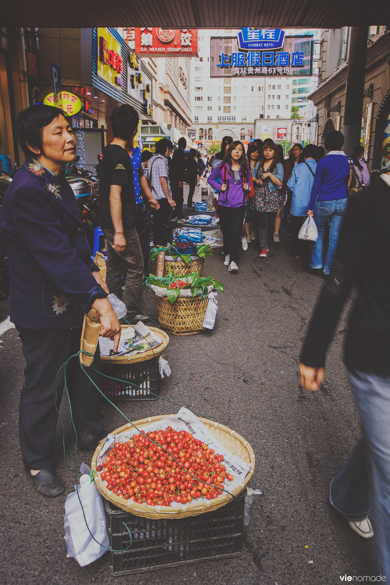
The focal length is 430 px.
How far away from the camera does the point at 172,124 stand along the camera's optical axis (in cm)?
5009

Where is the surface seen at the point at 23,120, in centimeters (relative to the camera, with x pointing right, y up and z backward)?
(-89, 89, -226)

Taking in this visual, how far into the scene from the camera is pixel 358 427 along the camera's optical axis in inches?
127

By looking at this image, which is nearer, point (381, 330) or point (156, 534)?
point (381, 330)

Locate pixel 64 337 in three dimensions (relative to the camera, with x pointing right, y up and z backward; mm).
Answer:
(-737, -253, -2461)

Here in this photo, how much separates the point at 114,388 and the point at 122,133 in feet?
8.36

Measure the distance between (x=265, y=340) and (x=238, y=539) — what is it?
115 inches

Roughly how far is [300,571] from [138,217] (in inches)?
173

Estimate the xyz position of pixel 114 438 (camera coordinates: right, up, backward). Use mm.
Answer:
(-442, -808, -2396)

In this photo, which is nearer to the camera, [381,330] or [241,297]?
[381,330]

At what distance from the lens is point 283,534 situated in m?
2.31

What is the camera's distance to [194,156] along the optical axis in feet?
47.5

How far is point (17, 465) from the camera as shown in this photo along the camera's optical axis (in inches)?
109

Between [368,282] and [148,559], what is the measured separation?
161cm

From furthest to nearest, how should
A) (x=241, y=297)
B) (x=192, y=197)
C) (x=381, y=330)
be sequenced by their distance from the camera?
(x=192, y=197) > (x=241, y=297) > (x=381, y=330)

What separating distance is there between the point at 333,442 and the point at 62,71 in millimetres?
14089

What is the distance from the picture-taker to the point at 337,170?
6531 millimetres

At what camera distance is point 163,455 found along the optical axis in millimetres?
2238

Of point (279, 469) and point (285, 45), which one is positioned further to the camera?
point (285, 45)

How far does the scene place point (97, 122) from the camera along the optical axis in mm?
20312

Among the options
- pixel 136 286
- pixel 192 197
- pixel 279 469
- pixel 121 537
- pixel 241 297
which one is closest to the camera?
pixel 121 537

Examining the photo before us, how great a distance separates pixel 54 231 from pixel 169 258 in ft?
13.0

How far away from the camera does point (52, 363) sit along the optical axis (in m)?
2.43
